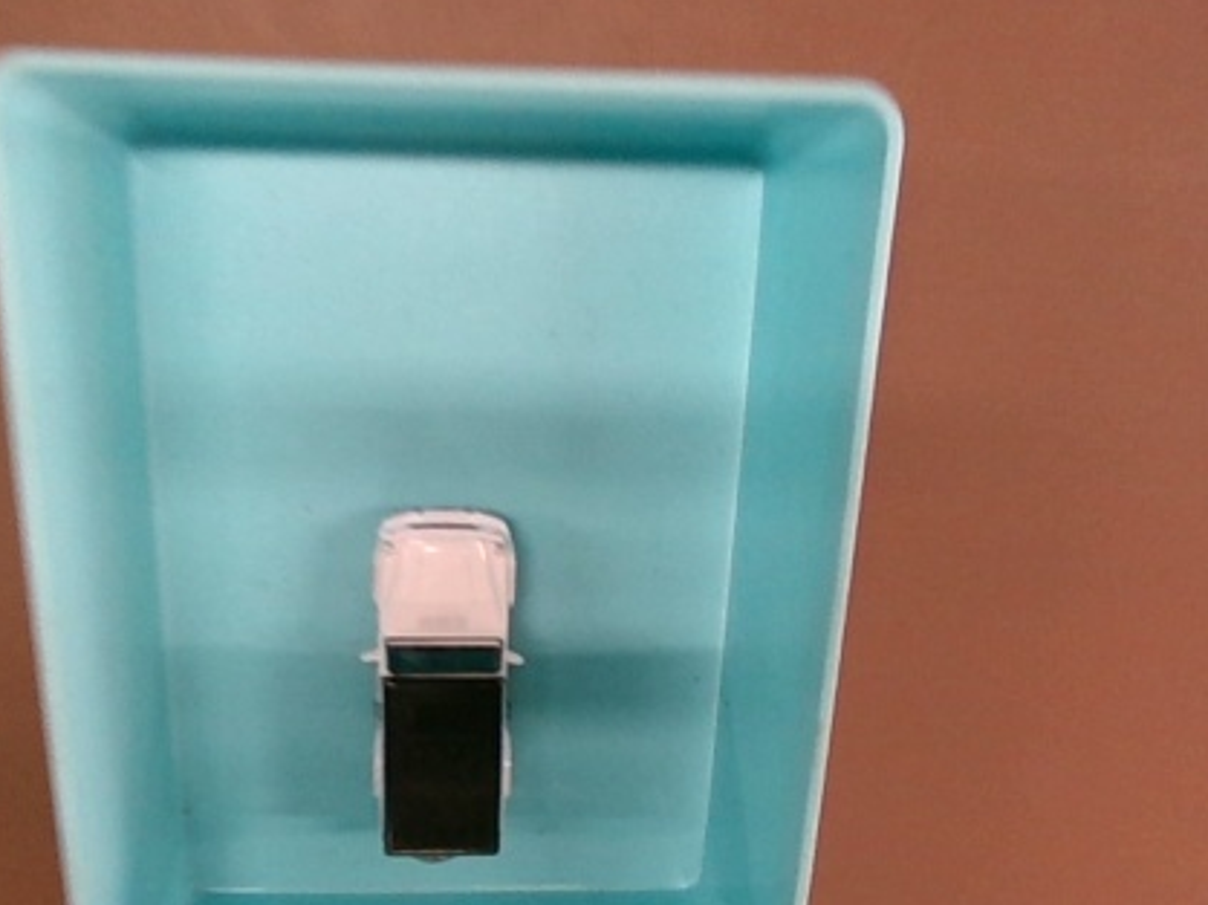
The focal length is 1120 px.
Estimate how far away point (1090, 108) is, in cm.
38.8
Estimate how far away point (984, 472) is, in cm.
43.0
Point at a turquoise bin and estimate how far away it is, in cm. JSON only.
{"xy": [316, 299], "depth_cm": 39.4}
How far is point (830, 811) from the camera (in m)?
0.474
